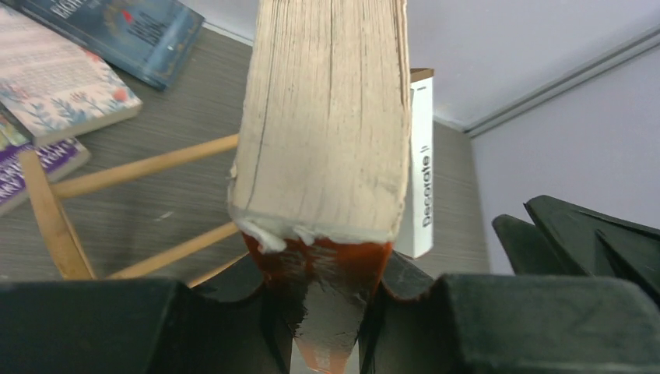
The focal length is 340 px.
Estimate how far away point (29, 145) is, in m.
0.364
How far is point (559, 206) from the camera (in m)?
0.190
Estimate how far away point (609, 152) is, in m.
0.623
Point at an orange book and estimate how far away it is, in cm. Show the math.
Pixel: (319, 171)
Edges: (232, 169), (405, 191)
Size in pixels = √((405 - 232)² + (191 - 169)²) = 174 px
True size ≈ 2.9 cm
Distance = focal length · true size / size in pixels = 340 · 2.9 / 174 = 5.7 cm
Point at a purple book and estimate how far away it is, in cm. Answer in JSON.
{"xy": [62, 155], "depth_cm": 37.2}
